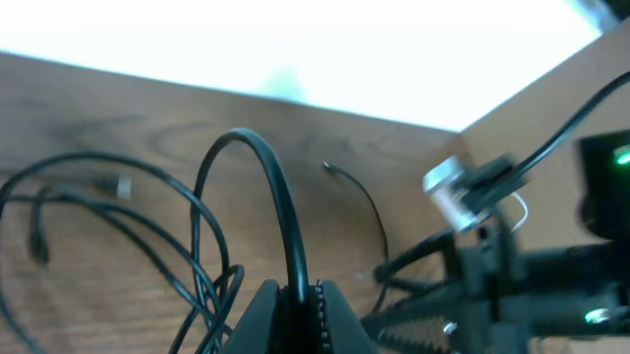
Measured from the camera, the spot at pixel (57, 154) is thirty-six centimetres away.
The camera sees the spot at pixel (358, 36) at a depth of fifty-three centimetres.
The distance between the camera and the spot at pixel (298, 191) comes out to fifty-four centimetres.
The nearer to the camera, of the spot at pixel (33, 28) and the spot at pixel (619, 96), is the spot at pixel (33, 28).
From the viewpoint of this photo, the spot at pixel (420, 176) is seventy-seven centimetres away.
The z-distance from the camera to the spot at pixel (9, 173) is thirty-three centimetres.
